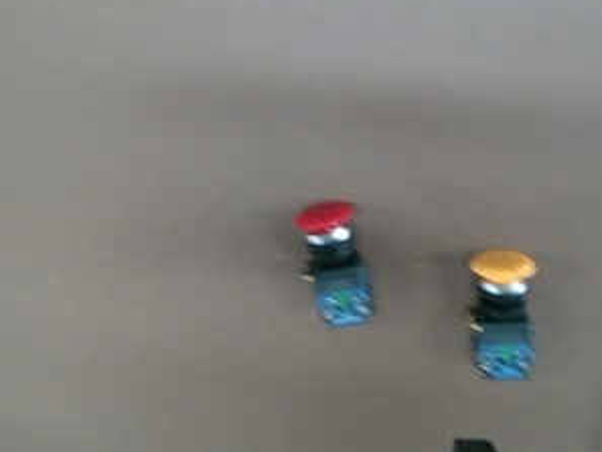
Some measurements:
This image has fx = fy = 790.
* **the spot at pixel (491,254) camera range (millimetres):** 516
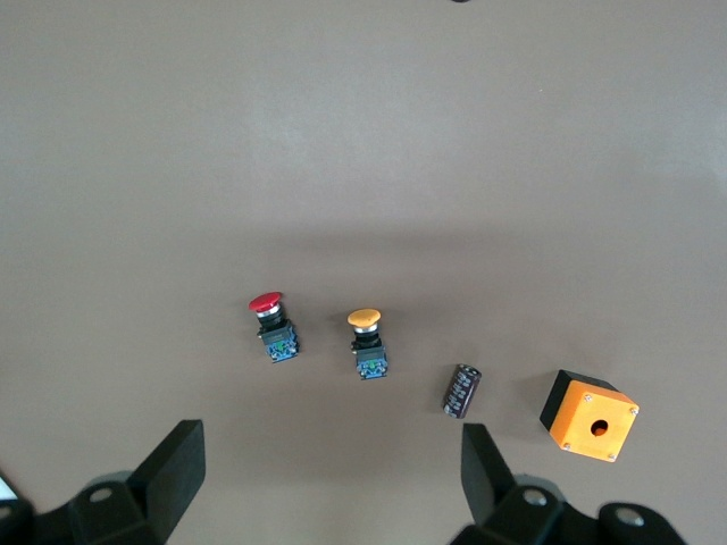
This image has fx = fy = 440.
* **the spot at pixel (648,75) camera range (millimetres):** 488
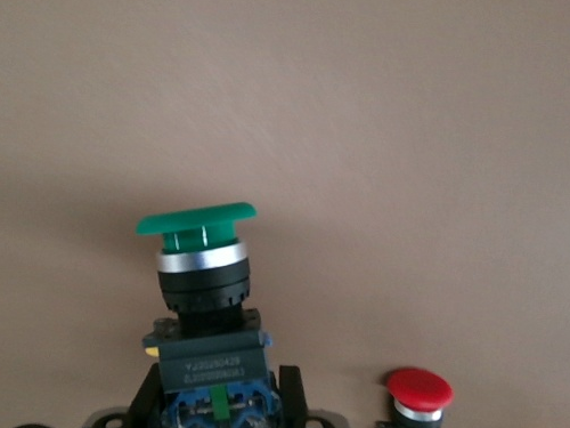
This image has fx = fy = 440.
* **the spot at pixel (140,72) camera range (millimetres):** 253
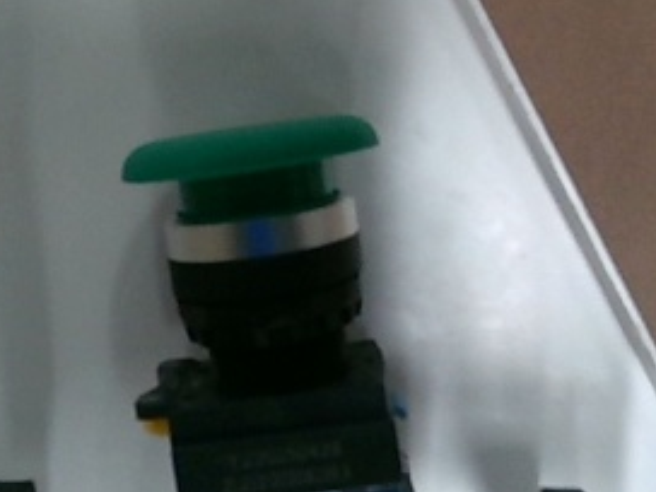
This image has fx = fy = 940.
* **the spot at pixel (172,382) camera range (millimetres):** 147
